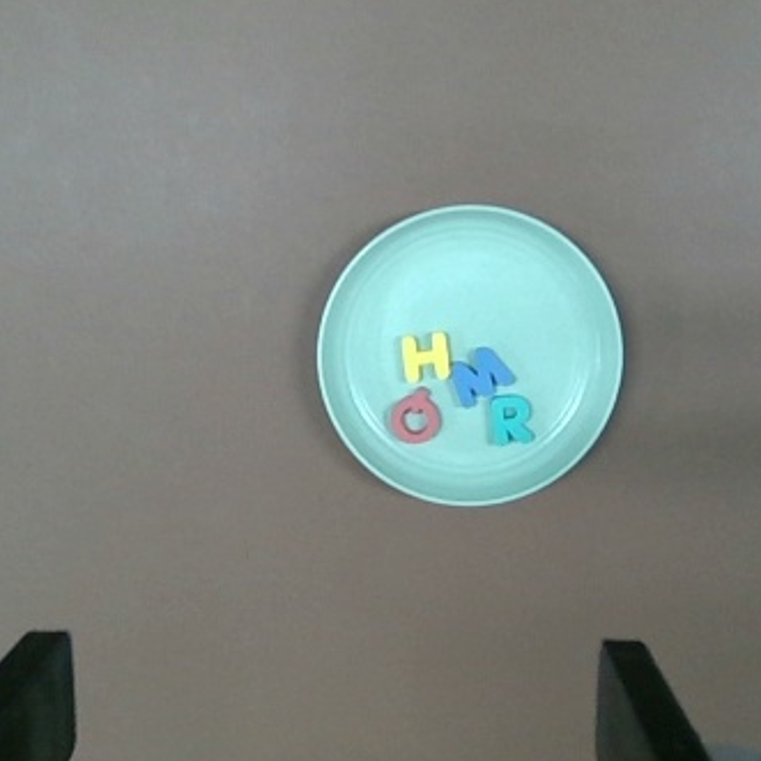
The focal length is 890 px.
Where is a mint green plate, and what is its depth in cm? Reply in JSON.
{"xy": [490, 279], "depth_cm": 59.7}
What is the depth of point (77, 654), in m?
0.646
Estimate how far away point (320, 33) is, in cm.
58.1
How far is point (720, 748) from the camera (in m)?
0.645
